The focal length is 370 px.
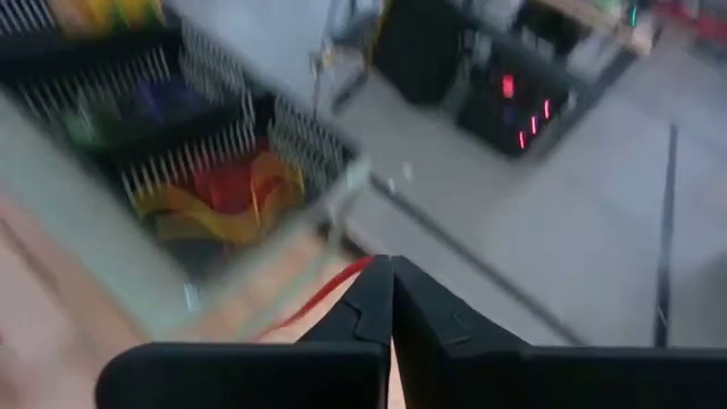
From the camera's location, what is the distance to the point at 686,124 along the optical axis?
3807 mm

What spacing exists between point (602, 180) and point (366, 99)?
5.876ft

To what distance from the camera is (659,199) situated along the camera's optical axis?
2.693 metres

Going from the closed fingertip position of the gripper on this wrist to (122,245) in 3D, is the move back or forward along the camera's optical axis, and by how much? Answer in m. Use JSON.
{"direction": "forward", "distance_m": 0.126}

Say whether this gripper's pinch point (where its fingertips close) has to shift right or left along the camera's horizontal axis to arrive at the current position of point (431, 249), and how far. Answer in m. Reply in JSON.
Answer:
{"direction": "right", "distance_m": 0.310}

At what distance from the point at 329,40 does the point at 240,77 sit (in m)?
2.589

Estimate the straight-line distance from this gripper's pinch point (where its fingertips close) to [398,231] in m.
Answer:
1.583

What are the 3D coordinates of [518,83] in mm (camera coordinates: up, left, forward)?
(743, -948, 2194)

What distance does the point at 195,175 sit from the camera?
0.934 ft

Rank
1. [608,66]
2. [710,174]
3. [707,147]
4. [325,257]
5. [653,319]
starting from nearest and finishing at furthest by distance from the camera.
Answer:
[325,257], [653,319], [608,66], [710,174], [707,147]

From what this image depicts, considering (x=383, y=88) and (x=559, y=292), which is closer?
(x=559, y=292)

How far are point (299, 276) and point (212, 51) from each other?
0.825 feet

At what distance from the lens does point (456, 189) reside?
2.013 meters

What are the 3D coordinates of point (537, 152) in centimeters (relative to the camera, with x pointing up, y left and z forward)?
(36.9, -120.1, 248.0)

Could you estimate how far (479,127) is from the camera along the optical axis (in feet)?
7.929

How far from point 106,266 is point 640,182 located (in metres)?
3.423

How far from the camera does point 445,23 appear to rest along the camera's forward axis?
2057 mm

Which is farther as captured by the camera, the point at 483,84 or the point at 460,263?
the point at 483,84

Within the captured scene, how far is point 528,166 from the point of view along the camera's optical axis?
241.7 centimetres

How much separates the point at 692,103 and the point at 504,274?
4.091 meters

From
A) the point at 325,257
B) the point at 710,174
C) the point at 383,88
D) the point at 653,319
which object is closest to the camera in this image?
the point at 325,257

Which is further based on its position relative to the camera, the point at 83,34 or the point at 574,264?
the point at 574,264

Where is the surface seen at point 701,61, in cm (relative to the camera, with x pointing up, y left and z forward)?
(164.0, -384.5, 411.2)

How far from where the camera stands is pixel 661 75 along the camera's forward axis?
12.902 feet

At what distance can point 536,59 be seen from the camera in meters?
2.089

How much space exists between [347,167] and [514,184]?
2.151 metres

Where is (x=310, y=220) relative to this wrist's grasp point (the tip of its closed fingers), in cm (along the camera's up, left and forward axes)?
(0.8, 5.0, 18.6)
